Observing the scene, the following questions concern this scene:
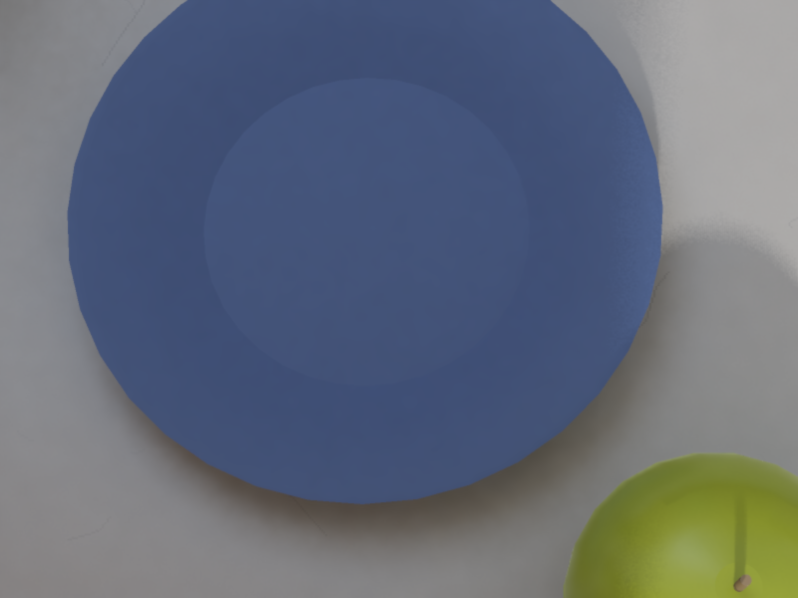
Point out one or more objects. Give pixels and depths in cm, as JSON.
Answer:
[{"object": "plate", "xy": [364, 236], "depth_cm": 50.5}]

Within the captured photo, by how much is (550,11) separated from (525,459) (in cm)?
12.6

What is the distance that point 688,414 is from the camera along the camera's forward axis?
1.613 feet

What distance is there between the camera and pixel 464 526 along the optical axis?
1.589 feet

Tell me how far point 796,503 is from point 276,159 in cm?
17.9

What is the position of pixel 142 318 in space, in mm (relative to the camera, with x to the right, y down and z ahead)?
(-69, 5, 489)

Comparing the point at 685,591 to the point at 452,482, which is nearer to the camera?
the point at 685,591

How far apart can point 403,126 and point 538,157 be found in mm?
40

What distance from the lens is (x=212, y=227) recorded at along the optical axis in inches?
19.95

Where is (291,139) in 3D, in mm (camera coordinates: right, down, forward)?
(-30, -45, 514)

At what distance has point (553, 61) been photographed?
1.662 ft

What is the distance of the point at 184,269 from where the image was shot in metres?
0.500

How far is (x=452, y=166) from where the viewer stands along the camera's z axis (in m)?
0.510

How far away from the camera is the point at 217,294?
19.72 inches

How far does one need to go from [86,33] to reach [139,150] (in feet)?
0.161

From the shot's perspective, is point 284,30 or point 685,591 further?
point 284,30

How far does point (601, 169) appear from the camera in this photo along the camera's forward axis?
498 millimetres

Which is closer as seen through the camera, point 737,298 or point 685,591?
point 685,591
